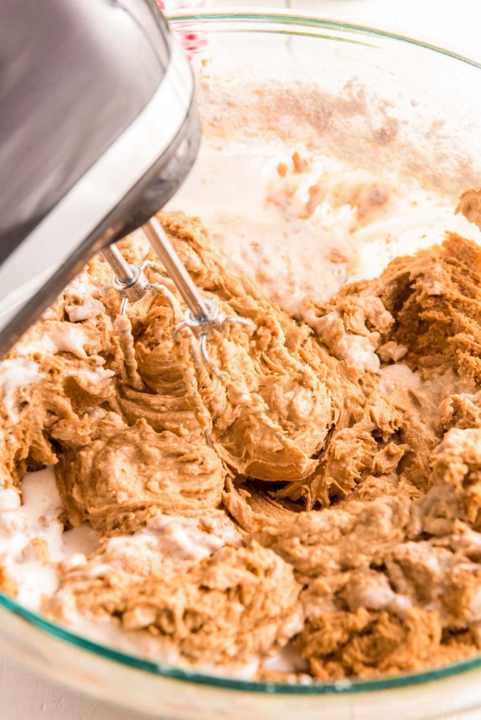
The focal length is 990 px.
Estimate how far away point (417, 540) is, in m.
0.564
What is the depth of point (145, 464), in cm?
64.6
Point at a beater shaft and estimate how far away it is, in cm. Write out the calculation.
Location: (176, 270)
Opposite edges: (149, 221), (206, 321)
Span in pixels = sqrt((206 - 149)^2 + (321 - 221)^2) = 115 px
True span: about 6.5 cm
Depth = focal length * true span / span in pixels = 990 * 6.5 / 115 = 56.0 cm
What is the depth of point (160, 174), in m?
0.488
